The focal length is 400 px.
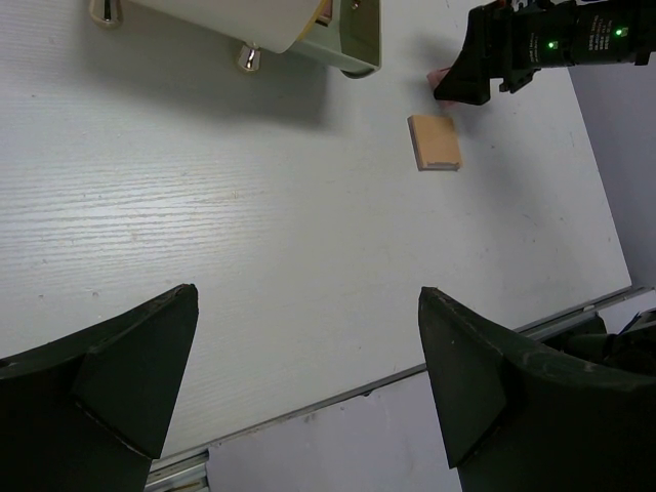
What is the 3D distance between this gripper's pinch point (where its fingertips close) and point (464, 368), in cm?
6.5

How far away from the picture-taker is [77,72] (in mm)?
328

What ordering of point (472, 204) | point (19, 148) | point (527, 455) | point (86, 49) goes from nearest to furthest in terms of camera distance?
point (527, 455) → point (19, 148) → point (86, 49) → point (472, 204)

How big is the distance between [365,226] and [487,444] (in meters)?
0.353

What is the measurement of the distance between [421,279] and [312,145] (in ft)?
0.629

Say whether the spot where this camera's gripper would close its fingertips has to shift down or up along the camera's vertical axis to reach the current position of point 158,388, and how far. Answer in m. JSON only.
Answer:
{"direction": "down", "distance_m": 0.023}

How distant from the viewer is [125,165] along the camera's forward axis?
33.3cm

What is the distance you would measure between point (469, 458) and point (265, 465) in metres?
0.282

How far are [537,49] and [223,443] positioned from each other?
0.486m

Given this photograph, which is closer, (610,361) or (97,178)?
(97,178)

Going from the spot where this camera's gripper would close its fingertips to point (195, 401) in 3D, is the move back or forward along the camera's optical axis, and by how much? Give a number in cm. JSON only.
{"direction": "forward", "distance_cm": 17.5}

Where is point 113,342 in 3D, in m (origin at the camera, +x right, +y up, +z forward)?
(-0.047, -0.021, 0.090)

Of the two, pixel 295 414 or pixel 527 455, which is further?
pixel 295 414

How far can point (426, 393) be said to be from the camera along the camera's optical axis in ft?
1.387

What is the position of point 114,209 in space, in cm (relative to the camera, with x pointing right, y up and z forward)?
(-16.6, 3.2, 32.2)

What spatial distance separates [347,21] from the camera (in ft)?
1.368

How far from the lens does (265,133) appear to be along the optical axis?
39.9cm

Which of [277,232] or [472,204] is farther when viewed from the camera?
[472,204]

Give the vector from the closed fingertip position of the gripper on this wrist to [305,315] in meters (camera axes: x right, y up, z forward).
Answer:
(-0.008, -0.045, 0.233)

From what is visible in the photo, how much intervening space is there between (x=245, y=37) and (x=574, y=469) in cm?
34.2

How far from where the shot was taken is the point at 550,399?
0.063 meters

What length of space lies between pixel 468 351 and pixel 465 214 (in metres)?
0.443

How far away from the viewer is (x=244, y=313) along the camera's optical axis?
356 mm

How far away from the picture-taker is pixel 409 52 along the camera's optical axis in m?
0.518

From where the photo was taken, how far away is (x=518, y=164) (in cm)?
58.0

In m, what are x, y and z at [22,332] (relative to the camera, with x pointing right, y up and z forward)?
(-0.210, -0.058, 0.280)

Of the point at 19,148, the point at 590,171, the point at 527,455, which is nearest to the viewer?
the point at 527,455
